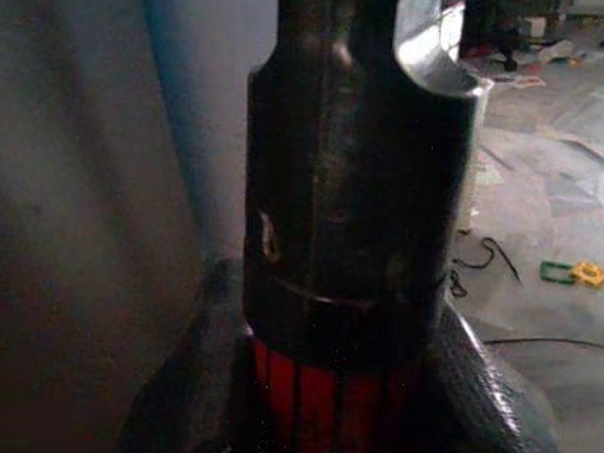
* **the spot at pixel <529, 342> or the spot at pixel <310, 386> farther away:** spot at pixel <529, 342>
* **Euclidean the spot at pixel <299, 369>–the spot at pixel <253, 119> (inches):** 1.2
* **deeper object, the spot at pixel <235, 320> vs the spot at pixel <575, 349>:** spot at pixel <575, 349>
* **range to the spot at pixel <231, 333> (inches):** 2.7
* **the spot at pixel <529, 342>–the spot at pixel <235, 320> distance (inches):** 42.5
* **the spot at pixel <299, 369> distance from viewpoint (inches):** 2.4
